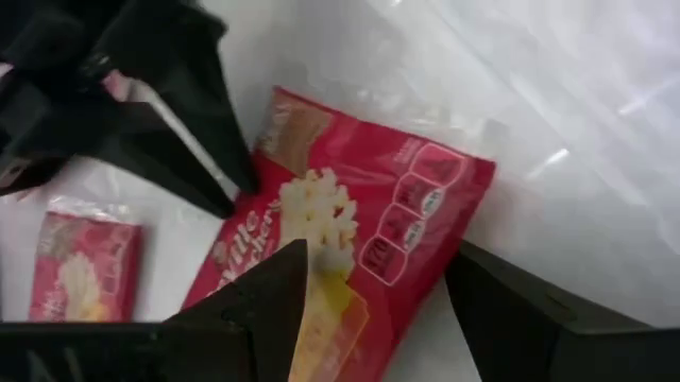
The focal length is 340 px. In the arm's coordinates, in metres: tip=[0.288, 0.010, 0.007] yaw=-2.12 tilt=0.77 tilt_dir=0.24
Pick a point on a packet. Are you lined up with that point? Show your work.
Packet: at (372, 192)
Where the gripper would land if it went straight down: (375, 251)
Offset right in the picture ~ 0.002 m
Offset up in the picture ~ 0.018 m
Picture right, in the arm's axes = (cos(yaw), sin(yaw)) = (cos(-2.12), sin(-2.12)) = (-0.522, -0.853)
Picture up, in the arm's axes = (-sin(yaw), cos(yaw)) = (0.853, -0.522)
Move = offset right * picture right + offset up * picture up = 0.002 * (-0.522, -0.853) + 0.018 * (0.853, -0.522) = (0.014, -0.011) m
Target = tip + move = (0.288, 0.010) + (0.014, -0.011) = (0.302, -0.001) m
Length of the move = sqrt(0.014**2 + (-0.011)**2) = 0.018 m
Lined up (within 0.02 m)? 0.018 < 0.02, so yes
